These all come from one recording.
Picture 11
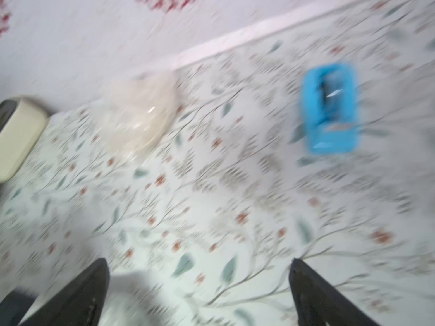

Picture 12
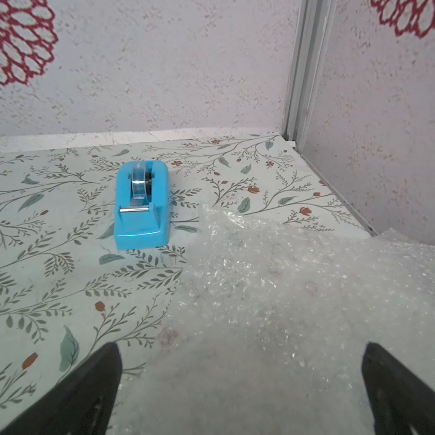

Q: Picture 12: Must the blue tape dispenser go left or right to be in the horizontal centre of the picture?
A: right
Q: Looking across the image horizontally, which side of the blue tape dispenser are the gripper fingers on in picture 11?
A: left
